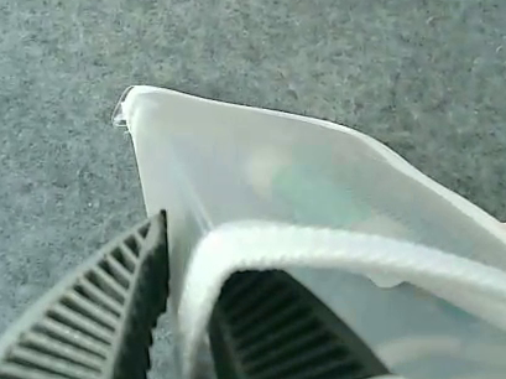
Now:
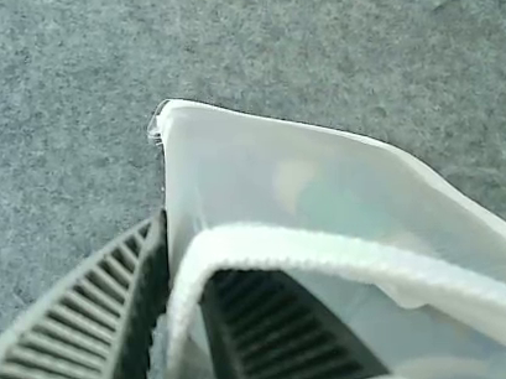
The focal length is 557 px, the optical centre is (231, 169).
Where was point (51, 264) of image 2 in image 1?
out of view
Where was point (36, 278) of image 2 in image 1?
out of view
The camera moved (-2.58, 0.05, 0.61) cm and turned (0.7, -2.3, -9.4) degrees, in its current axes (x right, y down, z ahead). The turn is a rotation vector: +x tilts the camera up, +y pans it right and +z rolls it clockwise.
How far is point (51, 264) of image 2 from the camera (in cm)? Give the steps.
Same point in image 1: out of view, so can't triangulate
Depth by eye ≈ 25.2 cm
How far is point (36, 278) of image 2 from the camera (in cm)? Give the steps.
Same point in image 1: out of view, so can't triangulate
Depth by eye ≈ 25.1 cm
